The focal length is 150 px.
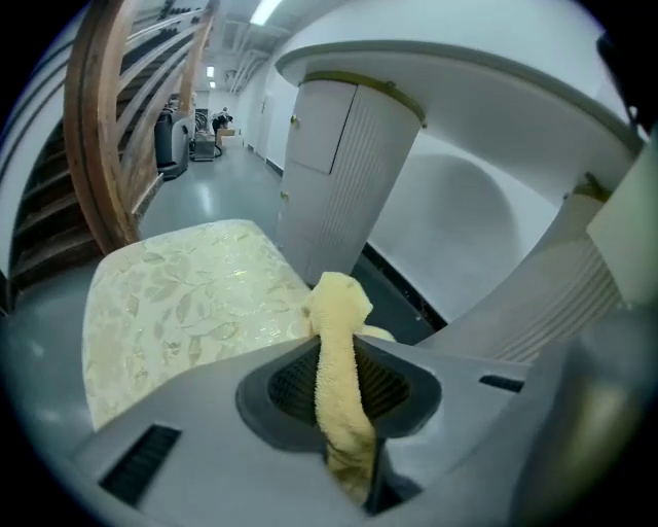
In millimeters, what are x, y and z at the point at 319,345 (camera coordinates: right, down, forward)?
(-8, 58, 98)

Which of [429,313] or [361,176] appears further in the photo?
[429,313]

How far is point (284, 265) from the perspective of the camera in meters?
0.174

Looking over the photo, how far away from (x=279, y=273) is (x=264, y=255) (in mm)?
31

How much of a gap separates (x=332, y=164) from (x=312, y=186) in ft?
0.277

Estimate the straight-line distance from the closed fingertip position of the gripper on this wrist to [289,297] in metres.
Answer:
0.058

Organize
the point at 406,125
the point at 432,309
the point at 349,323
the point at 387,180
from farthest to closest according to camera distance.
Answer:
the point at 432,309
the point at 387,180
the point at 406,125
the point at 349,323

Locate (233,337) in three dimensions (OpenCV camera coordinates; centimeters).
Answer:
(-7.1, 5.6, 9.6)

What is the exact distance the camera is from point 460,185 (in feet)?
1.565

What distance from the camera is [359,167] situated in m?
0.348

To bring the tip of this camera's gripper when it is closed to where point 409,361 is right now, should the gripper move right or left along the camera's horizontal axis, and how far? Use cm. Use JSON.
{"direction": "right", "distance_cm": 3.1}

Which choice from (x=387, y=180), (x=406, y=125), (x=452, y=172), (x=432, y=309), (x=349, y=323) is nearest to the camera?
(x=349, y=323)

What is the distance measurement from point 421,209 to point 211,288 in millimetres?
772

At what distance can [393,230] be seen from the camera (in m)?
0.762

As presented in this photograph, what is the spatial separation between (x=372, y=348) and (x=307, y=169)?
1.383 feet

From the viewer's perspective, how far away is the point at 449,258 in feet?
1.877

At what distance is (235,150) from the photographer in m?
2.495

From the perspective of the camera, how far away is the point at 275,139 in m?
1.743

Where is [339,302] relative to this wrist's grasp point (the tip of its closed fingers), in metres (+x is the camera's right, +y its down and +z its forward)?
(-0.002, -0.023, 0.002)

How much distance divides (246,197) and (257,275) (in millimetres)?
1282

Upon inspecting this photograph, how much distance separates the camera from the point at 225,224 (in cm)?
18.7

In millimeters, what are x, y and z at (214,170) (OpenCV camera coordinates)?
(-1391, -1077, 1424)

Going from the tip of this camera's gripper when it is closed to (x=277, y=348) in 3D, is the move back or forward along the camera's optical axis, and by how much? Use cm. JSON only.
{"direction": "back", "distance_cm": 2.3}

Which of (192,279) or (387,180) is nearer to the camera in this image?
(192,279)

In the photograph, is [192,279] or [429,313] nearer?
[192,279]

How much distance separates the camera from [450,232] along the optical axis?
55.0 cm

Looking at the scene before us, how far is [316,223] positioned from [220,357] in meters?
0.420
